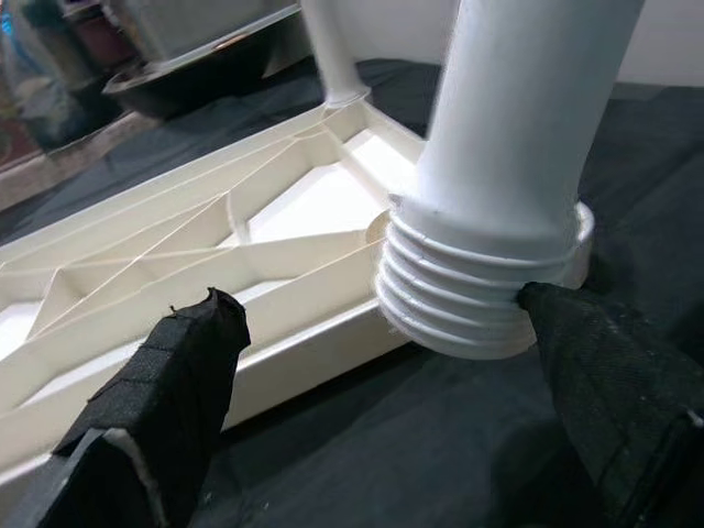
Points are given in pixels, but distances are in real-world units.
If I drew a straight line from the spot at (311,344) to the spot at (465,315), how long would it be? 11.1 centimetres.
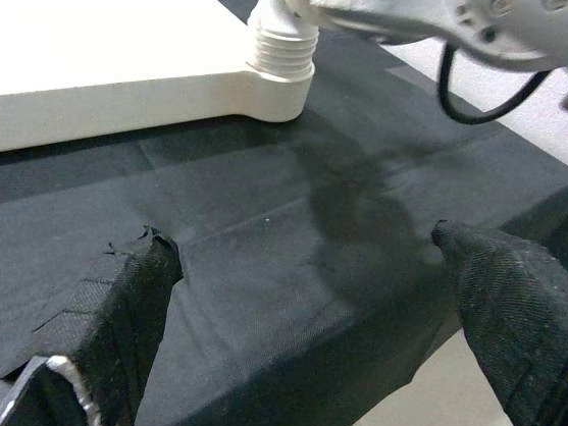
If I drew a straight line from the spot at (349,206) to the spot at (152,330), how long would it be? 19.5 centimetres.
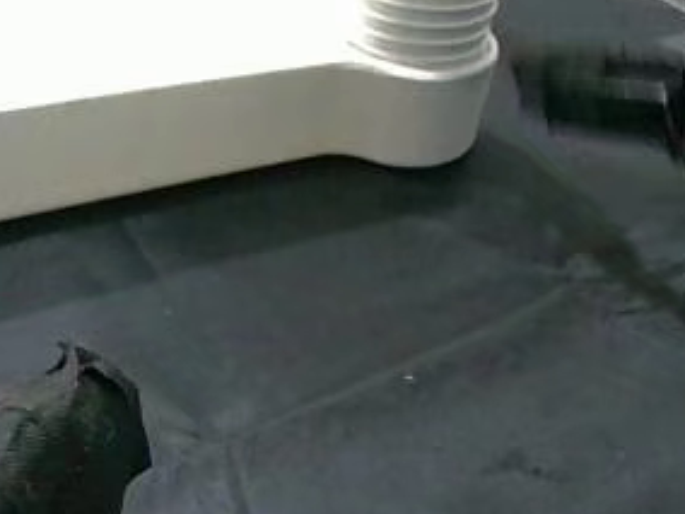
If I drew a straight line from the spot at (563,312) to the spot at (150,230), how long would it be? 12.8 centimetres.
